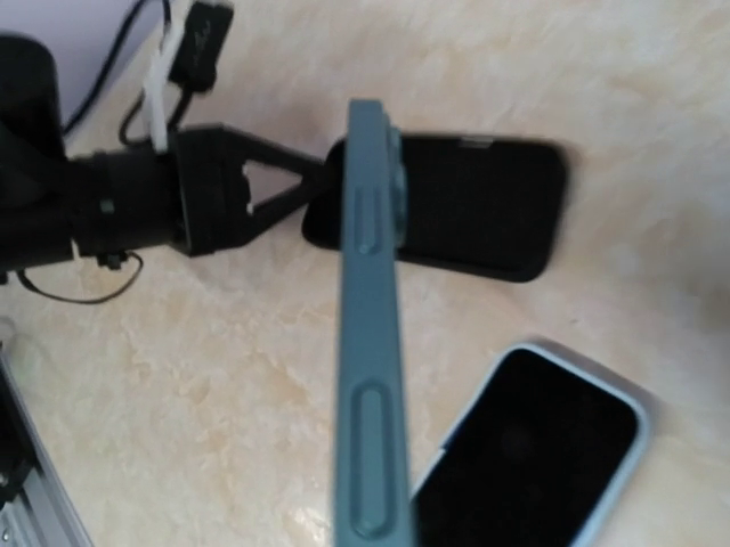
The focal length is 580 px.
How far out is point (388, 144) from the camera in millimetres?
108

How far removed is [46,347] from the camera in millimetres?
482

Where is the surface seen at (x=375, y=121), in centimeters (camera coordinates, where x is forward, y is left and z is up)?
(11.2, -0.3, 3.0)

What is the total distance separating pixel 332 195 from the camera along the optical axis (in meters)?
0.360

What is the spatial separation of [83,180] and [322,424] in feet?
0.582

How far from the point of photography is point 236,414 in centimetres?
34.0

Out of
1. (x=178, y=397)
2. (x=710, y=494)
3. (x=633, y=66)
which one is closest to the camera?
(x=710, y=494)

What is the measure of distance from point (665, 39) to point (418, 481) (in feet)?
0.881

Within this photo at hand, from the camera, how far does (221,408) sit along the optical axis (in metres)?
0.348

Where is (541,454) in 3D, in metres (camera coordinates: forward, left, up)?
(0.232, -0.076, -0.076)

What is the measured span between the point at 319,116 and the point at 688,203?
24.8 centimetres

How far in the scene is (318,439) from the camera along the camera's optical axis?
0.304 m

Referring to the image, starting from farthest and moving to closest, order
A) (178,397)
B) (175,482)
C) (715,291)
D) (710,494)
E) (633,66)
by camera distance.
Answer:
(178,397)
(175,482)
(633,66)
(715,291)
(710,494)

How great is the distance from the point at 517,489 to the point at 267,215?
0.194m

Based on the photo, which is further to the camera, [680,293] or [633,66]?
[633,66]

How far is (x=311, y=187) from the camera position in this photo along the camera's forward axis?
0.344 meters

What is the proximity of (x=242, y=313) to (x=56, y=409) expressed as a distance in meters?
0.208

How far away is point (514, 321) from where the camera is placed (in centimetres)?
27.3

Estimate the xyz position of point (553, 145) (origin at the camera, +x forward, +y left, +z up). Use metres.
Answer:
(0.295, -0.103, 0.068)

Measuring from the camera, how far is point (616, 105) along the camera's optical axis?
287mm

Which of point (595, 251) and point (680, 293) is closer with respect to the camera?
point (680, 293)

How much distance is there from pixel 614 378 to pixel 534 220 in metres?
0.086

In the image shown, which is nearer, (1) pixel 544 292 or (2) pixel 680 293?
(2) pixel 680 293
